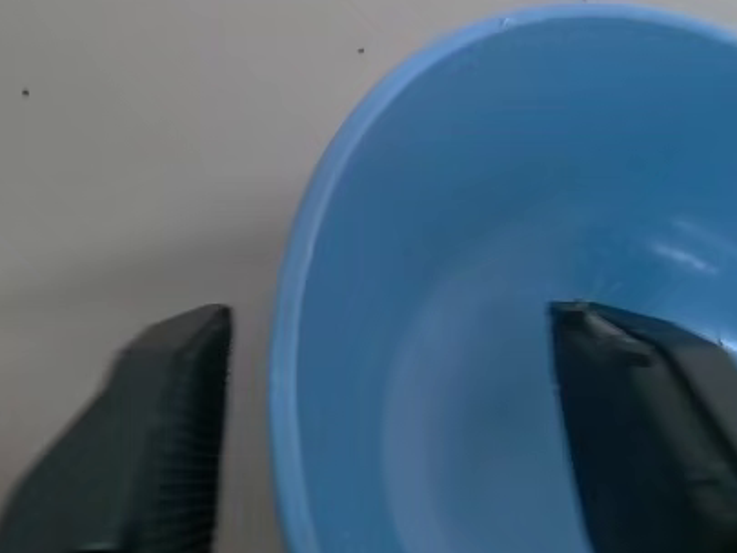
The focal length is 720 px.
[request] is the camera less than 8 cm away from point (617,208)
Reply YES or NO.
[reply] NO.
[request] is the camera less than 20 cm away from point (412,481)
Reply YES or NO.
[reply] YES.
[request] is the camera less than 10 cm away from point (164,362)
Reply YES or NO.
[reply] YES.
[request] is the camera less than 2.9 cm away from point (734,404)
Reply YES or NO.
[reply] NO.
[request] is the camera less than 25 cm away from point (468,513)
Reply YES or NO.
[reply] YES.
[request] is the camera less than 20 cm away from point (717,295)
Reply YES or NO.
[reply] YES.
